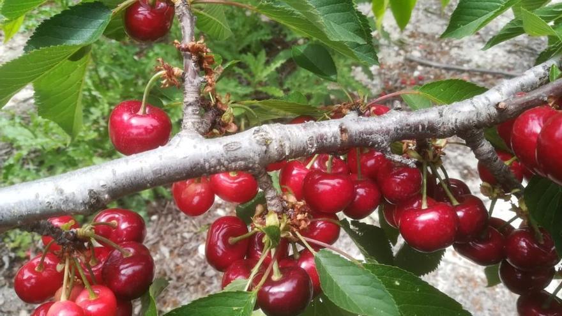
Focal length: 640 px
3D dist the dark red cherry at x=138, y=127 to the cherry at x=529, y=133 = 5.9 in
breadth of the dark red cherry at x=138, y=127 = 1.0 in
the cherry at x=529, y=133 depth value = 8.8 in
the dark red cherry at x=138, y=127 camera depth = 10.1 in
